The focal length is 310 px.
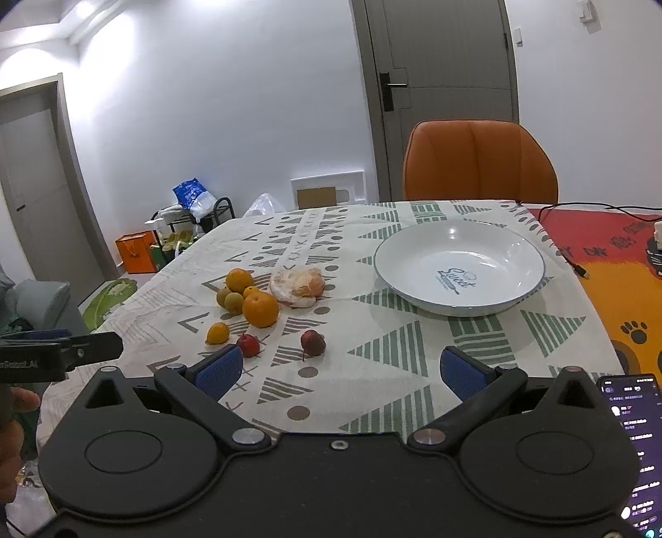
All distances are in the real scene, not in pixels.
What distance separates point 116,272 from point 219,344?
2.85 meters

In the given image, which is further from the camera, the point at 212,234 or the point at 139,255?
the point at 139,255

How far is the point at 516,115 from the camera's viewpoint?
1.43 metres

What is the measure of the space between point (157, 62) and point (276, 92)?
102.6 cm

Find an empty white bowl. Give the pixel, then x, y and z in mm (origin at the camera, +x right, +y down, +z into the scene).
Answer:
(459, 267), at (158, -9, 387)

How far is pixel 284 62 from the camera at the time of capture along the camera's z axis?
1.51 meters

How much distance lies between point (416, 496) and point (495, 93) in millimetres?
1942

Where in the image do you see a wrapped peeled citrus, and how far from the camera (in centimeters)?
(298, 287), 37.1 centimeters

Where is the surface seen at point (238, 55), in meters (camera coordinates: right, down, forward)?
(-0.631, -1.369, 1.507)

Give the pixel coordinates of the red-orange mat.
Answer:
(612,257)

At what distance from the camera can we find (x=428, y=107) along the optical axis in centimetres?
152.7

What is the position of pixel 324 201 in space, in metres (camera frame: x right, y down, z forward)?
(-0.096, -0.452, 1.881)

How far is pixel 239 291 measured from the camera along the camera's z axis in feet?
1.32

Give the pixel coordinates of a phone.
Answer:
(635, 435)

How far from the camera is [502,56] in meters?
1.26

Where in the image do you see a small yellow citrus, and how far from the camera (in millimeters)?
(217,333), 330 millimeters

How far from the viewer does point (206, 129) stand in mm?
1796

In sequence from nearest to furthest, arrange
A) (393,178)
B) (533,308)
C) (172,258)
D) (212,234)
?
(533,308) < (212,234) < (393,178) < (172,258)

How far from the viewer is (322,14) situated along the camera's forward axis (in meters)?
1.32

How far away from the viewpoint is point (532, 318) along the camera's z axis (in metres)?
0.29

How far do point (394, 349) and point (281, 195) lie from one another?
182.8cm
